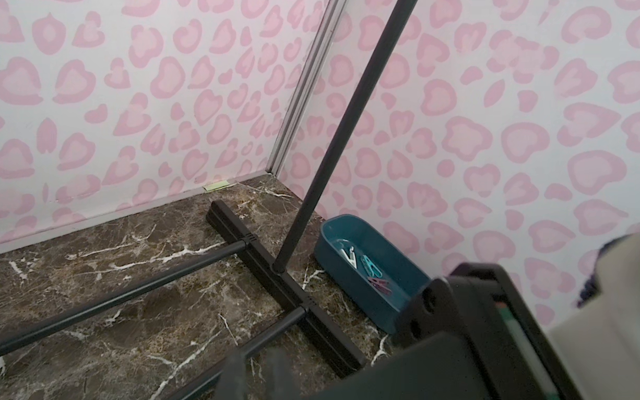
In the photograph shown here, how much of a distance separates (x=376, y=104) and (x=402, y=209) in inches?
9.45

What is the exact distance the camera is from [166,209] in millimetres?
671

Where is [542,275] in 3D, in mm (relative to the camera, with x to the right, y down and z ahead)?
(409, 129, 769)

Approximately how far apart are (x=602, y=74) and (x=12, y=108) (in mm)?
887

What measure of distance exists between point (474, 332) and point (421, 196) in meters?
0.75

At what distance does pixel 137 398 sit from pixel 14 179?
1.106ft

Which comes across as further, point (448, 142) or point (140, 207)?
point (448, 142)

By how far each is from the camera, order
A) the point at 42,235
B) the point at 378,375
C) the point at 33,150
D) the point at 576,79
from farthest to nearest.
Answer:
the point at 576,79, the point at 42,235, the point at 33,150, the point at 378,375

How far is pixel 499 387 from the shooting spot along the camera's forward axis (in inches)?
4.20

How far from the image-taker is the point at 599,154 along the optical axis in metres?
0.67

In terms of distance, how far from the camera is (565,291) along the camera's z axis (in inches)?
29.79

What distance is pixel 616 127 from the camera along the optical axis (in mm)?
653

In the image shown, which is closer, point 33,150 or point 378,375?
point 378,375

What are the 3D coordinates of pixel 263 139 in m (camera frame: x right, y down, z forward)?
(-0.156, -0.153, 0.916)

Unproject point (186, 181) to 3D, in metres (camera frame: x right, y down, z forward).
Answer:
(-0.307, -0.039, 0.755)

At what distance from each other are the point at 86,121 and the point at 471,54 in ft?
2.32

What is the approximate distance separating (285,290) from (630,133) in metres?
0.60

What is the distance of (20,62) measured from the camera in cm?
36.9

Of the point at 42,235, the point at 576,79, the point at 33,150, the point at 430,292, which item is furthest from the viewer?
the point at 576,79

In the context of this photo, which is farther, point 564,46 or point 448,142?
point 448,142

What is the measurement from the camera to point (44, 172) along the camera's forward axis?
1.543 ft

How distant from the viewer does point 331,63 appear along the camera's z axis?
871 millimetres

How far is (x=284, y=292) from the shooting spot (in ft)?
2.04
